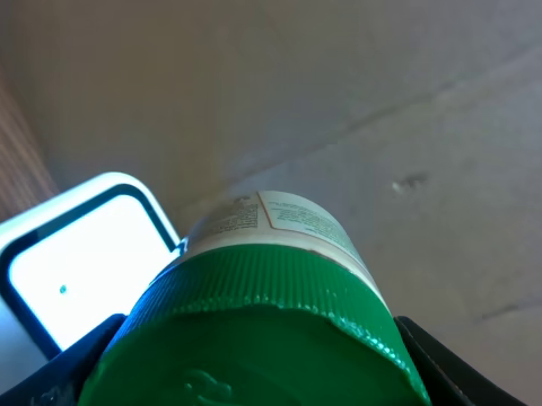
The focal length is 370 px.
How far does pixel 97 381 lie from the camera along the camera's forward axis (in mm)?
64

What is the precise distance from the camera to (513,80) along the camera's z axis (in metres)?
0.216

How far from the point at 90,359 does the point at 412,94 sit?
0.732 feet

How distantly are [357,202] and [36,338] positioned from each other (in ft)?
0.620

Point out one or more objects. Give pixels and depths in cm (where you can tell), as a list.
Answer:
- white bottle (271,220)
- cardboard wall (357,91): 23.5 cm
- ribbed green cap (260,337): 6.1 cm

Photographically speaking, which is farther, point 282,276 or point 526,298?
point 526,298

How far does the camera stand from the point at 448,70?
222 mm

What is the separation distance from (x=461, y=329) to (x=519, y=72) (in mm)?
163

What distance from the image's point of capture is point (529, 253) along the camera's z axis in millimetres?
227

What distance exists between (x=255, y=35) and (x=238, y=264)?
21.3 cm

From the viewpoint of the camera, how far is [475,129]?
22.3 centimetres

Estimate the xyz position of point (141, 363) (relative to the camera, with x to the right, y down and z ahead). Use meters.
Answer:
(-0.022, 0.028, 0.062)

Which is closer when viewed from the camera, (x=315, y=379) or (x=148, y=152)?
(x=315, y=379)

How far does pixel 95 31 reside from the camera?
269 millimetres

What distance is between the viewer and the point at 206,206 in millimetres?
267

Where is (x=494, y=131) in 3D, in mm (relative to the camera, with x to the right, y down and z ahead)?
(134, -43, 222)

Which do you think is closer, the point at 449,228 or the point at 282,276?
the point at 282,276

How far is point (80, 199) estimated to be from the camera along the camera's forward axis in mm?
169
